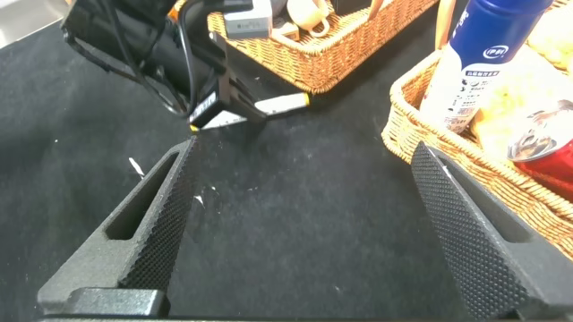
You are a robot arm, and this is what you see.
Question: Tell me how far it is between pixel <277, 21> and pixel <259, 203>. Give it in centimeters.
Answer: I'd say 28.3 centimeters.

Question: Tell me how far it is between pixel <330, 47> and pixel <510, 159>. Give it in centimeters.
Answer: I'd say 21.4 centimeters.

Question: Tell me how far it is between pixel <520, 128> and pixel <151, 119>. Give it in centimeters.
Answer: I'd say 41.0 centimeters.

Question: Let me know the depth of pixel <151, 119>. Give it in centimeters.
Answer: Around 40.2 centimeters.

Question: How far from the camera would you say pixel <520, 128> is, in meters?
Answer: The camera is 0.223 meters from pixel <520, 128>.

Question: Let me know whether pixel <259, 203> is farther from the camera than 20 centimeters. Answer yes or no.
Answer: yes

